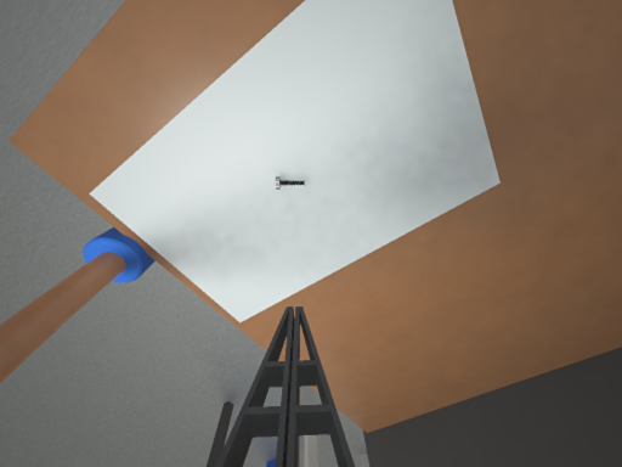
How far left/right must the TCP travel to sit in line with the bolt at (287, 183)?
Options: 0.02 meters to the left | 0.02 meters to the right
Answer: 0.02 meters to the left
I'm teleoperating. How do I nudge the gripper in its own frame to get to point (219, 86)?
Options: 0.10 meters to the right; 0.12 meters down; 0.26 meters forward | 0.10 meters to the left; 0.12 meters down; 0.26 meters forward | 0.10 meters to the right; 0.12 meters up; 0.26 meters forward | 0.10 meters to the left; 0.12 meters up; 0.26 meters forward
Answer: 0.10 meters to the left; 0.12 meters up; 0.26 meters forward
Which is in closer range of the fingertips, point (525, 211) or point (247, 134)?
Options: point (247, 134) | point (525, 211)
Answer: point (247, 134)
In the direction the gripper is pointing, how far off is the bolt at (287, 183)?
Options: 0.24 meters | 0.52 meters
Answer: 0.24 meters
